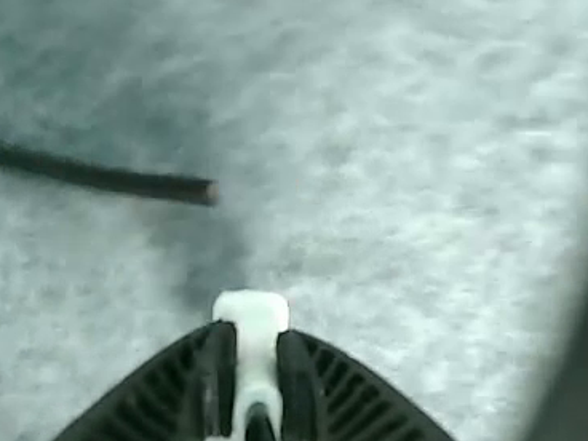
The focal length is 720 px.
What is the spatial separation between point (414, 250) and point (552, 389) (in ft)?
0.149

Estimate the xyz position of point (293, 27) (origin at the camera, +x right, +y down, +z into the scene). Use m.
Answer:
(0.000, -0.040, 0.149)

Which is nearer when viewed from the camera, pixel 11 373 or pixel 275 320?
pixel 275 320

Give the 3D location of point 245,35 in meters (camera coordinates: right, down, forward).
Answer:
(-0.010, -0.039, 0.150)

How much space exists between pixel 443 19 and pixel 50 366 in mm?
115

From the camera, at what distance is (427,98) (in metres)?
0.152

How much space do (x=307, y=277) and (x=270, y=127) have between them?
34 millimetres

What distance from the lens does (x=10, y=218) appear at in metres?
0.158

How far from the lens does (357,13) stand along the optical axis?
149 millimetres

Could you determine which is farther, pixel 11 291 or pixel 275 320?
pixel 11 291

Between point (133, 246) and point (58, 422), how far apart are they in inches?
1.76

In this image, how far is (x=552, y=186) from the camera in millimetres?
155

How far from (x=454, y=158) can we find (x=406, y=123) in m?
0.013

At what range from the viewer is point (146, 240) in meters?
0.159

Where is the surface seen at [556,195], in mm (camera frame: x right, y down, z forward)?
(57, -5, 156)

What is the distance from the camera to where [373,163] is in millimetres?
155

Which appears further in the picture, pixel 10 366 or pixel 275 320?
pixel 10 366

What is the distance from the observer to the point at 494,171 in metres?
0.155

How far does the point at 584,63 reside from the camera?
150 millimetres

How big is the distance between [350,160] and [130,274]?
0.179 feet

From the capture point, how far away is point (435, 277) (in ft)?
0.524
